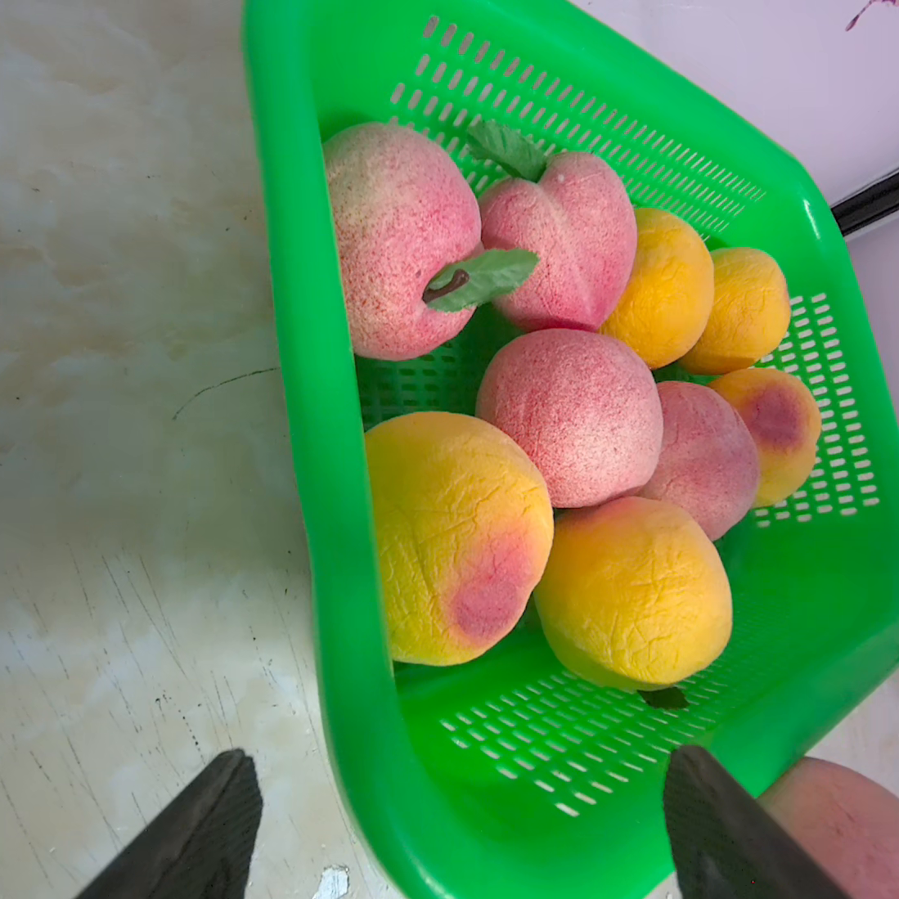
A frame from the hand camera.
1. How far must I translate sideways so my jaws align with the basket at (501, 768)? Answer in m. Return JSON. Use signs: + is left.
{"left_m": -0.014}
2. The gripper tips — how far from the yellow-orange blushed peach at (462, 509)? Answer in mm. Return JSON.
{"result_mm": 67}
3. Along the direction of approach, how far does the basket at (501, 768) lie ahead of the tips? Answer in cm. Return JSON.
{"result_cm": 4.5}
